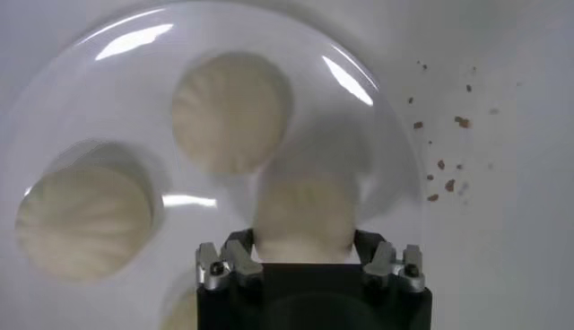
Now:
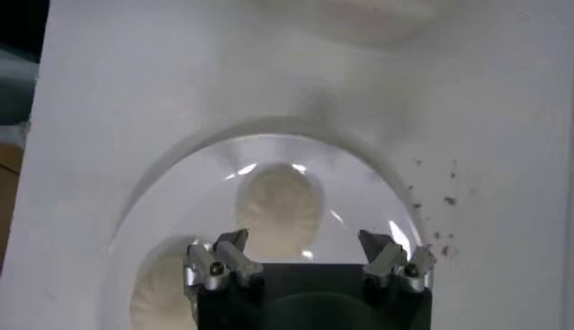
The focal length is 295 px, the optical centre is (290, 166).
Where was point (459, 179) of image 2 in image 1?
[476, 94]
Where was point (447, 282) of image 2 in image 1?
[450, 224]
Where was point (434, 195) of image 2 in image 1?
[442, 114]
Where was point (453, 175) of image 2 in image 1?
[468, 88]
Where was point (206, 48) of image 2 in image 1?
out of view
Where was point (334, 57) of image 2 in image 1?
out of view
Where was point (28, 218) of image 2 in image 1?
out of view
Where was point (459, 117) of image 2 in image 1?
[484, 13]
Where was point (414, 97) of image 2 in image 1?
out of view
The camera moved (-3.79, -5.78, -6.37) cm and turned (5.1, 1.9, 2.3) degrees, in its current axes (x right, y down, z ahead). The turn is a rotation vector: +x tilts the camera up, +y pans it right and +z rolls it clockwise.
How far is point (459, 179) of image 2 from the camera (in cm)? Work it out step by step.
In image 1: (476, 94)
Lens distortion: small
Corrected for the turn = (476, 94) rotated by (-5.1, -1.9, -2.3) degrees = (457, 116)
Disparity in y = 116 - 179 = -63 px
Pixels from centre = 116 - 166 = -50 px
Depth = (focal length * move down - pixels from centre * move ahead) / disparity = (295 * (-5.78) - (-50) * (-6.37)) / (-63) = (-1705.1 - 318.5) / (-63) = -2023.6 / (-63) = 32.1 cm
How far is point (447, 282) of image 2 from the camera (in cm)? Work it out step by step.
In image 1: (450, 224)
Lens distortion: small
Corrected for the turn = (450, 224) rotated by (-5.1, -1.9, -2.3) degrees = (443, 244)
Disparity in y = 244 - 282 = -38 px
Pixels from centre = 244 - 166 = 78 px
Depth = (focal length * move down - pixels from centre * move ahead) / disparity = (295 * (-5.78) - 78 * (-6.37)) / (-38) = (-1705.1 - (-496.86)) / (-38) = -1208.24 / (-38) = 31.8 cm
